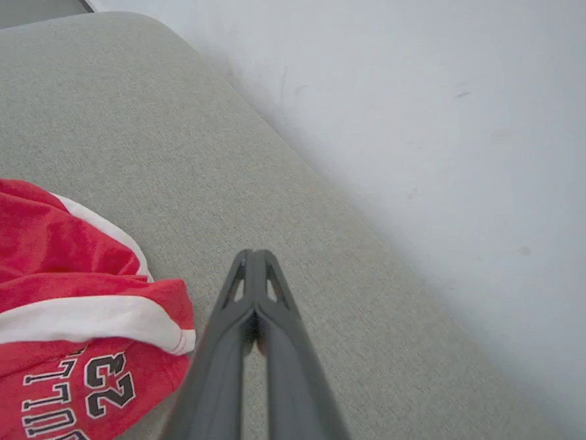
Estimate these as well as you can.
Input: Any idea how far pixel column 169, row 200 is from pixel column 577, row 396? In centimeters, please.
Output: The distance is about 47.7 centimeters.
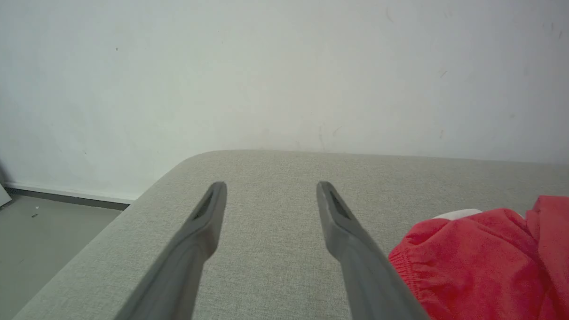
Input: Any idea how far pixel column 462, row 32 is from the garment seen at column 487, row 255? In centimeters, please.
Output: The distance is about 43.2 centimeters.
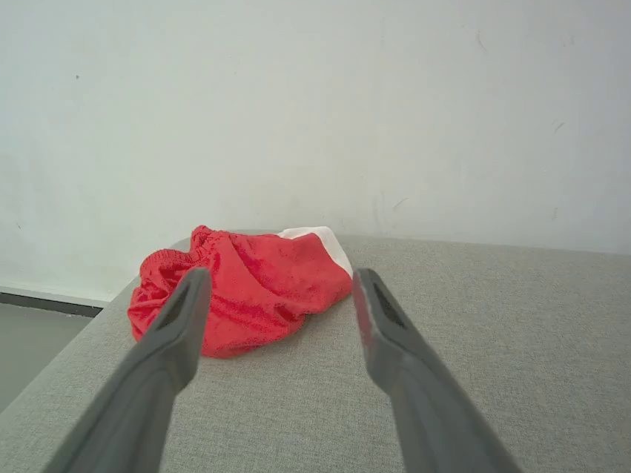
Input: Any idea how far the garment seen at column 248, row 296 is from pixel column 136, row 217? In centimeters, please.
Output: The distance is about 57.1 centimeters.
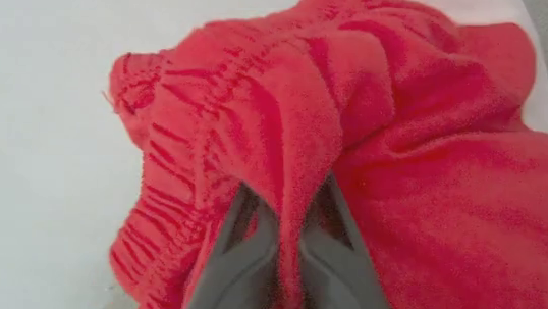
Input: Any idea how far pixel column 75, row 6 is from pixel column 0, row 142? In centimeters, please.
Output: The distance is about 13.8 centimeters.
